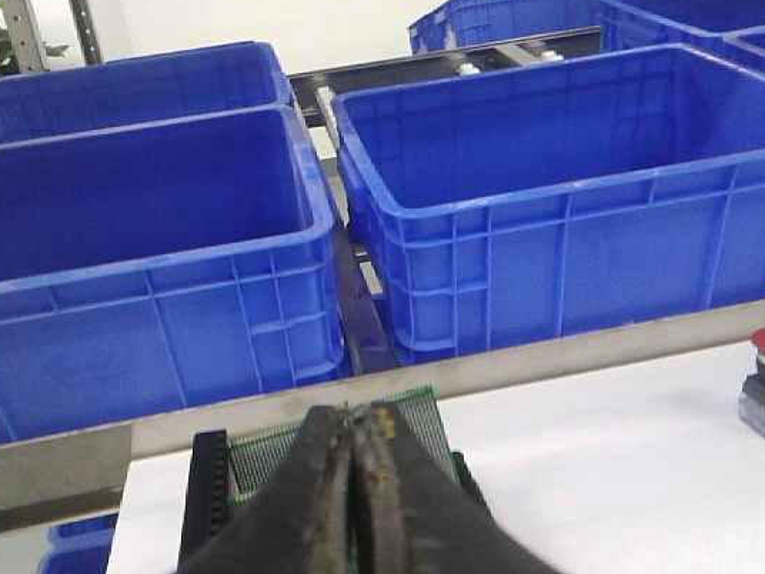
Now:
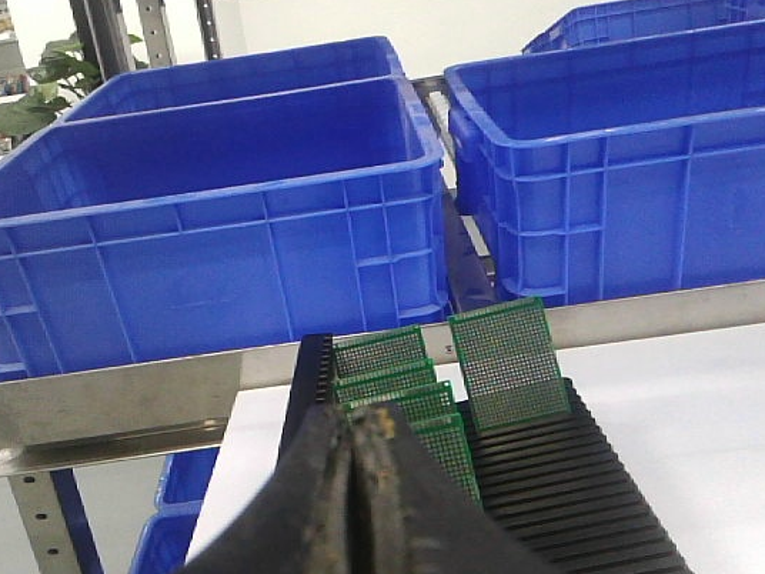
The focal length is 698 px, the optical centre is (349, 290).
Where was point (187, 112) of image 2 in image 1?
[59, 143]
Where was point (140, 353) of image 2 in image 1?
[19, 430]
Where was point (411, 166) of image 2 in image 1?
[302, 238]
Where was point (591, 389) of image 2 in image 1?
[482, 447]
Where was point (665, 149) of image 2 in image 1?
[545, 212]
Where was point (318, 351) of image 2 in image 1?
[213, 451]
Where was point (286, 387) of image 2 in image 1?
[183, 456]
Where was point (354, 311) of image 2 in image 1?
[249, 374]
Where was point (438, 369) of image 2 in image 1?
hidden
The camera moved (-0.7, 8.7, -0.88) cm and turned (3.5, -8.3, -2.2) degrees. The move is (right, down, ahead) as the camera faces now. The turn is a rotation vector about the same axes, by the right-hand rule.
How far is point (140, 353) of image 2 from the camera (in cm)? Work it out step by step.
In image 1: (19, 430)
Lens distortion: small
With the camera's turn undone = (19, 430) rotated by (-3.5, 8.3, 2.2) degrees = (127, 455)
Shift in y = 455 - 353 = 102 px
Pixels from centre = 455 - 290 = 165 px
Depth = (focal length * move down - pixels from centre * move ahead) / shift = (698 * 8.7 - 165 * (-0.88)) / 102 = (6072.6 - (-145.2)) / 102 = 6217.8 / 102 = 61.0 cm
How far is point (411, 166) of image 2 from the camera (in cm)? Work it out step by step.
In image 1: (302, 238)
Lens distortion: small
With the camera's turn undone = (302, 238) rotated by (-3.5, 8.3, 2.2) degrees = (405, 281)
Shift in y = 281 - 166 = 115 px
Pixels from centre = 281 - 290 = -9 px
Depth = (focal length * move down - pixels from centre * move ahead) / shift = (698 * 8.7 - (-9) * (-0.88)) / 115 = (6072.6 - 7.92) / 115 = 6064.68 / 115 = 52.7 cm
